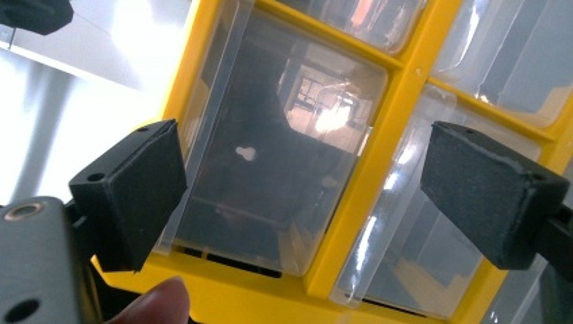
[INFO] farther item, the surface at column 466, row 88 vs the surface at column 141, row 161: surface at column 466, row 88
[INFO] distance from camera to the surface at column 316, row 56 (centimetres): 13.0
[INFO] the surface at column 170, row 246 range from camera (centimetres): 12.8
[INFO] sensor-to-surface at column 546, row 145 distance (centimetres): 15.3
[INFO] Distance (the surface at column 466, row 88, the surface at column 170, row 246) (centimetres): 15.7
[INFO] distance camera to the surface at column 358, row 134 (centimetres): 14.0
[INFO] camera depth of the surface at column 296, row 137 (centimetres): 13.6
